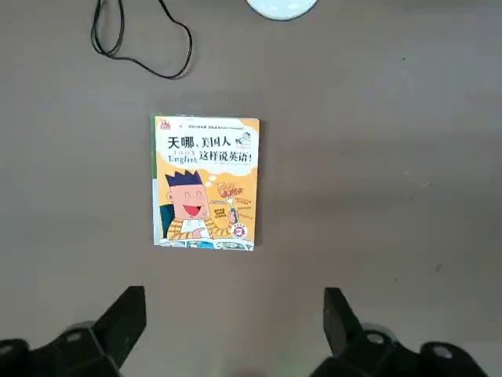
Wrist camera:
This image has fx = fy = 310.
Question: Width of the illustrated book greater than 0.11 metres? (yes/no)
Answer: yes

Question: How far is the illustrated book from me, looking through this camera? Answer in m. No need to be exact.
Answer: I'd say 0.54 metres.

